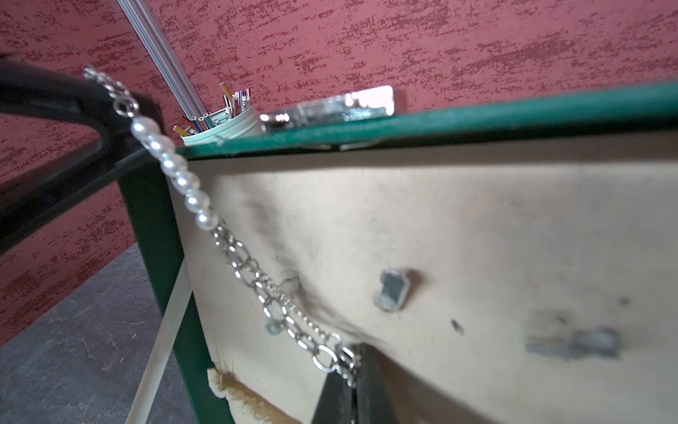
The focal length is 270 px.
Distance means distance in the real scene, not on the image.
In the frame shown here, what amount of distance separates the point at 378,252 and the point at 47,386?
0.464 meters

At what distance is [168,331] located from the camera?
0.137 m

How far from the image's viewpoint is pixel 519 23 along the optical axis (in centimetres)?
29.4

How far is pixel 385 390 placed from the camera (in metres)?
0.074

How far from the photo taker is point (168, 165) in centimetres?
8.0

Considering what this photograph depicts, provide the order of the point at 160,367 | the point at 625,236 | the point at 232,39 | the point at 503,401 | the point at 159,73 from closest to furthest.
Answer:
the point at 625,236 → the point at 503,401 → the point at 160,367 → the point at 232,39 → the point at 159,73

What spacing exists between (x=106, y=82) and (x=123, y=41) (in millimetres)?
671

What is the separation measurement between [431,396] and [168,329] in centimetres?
12.3

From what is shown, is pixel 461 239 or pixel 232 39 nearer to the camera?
pixel 461 239

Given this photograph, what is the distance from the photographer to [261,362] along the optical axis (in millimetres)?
128

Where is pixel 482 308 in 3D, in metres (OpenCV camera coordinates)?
(0.034, 0.021, 0.064)

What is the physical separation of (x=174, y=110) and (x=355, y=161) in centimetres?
71.8

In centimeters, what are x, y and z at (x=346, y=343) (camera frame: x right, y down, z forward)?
(0.3, 4.1, 9.3)

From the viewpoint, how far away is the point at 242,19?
46.6cm

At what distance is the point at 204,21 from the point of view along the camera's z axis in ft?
1.673

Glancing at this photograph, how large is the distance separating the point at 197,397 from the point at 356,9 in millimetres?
423

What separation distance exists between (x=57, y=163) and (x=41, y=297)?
0.627 metres

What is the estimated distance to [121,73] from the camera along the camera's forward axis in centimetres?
56.1

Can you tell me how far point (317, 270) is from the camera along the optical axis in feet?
0.297

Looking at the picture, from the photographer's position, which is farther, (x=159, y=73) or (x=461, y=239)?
(x=159, y=73)

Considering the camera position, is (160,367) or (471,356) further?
(160,367)

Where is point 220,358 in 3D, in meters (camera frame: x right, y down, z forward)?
(-0.062, 0.072, 0.149)

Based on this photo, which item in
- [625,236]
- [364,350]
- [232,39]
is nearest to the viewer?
[625,236]
